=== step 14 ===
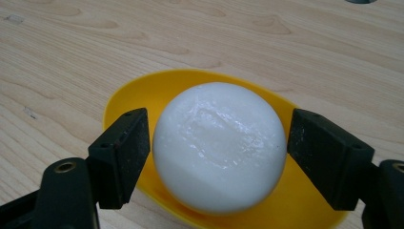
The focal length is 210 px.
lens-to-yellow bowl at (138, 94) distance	4.9 in
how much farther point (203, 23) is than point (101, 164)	5.8 in
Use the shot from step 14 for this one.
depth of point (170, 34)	8.1 in
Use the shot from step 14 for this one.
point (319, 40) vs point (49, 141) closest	point (49, 141)
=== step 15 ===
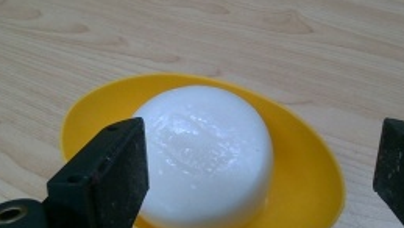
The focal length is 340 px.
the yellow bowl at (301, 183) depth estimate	5.7 in
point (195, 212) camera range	4.9 in
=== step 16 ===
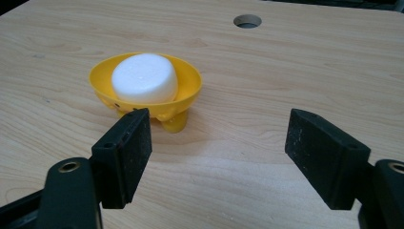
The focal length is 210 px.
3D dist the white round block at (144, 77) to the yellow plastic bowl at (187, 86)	1.8 in
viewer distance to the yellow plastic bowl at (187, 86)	8.8 in
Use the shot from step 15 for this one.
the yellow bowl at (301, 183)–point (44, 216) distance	4.3 in
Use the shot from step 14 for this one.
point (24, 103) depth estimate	7.1 in
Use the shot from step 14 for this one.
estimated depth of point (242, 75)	7.2 in
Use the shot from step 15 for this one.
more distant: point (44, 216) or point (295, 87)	point (295, 87)
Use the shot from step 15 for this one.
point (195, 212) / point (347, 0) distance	8.7 in
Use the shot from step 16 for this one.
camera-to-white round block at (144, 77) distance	7.9 in
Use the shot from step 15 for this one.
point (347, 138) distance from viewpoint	7.8 in
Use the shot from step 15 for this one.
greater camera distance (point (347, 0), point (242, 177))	point (347, 0)
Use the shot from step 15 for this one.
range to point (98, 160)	2.9 in
